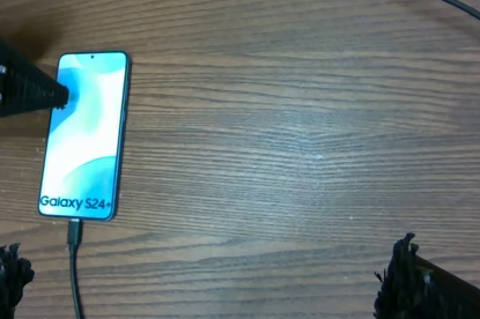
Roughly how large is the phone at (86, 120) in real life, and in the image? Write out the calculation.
Real size ≈ 15.8 cm
Opposite edges: (76, 217), (94, 52)
Size in the image = √((94 - 76)² + (217 - 52)²) = 166 px
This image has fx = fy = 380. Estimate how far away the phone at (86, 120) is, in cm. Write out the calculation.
Distance = focal length × real size / size in the image = 380 × 15.8 / 166 = 36.2 cm
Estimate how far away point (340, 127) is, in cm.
31.4
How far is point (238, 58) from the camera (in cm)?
34.5
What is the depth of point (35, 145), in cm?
36.7
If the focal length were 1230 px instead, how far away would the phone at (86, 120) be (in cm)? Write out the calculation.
Distance = focal length × real size / size in the image = 1230 × 15.8 / 166 = 117.1 cm
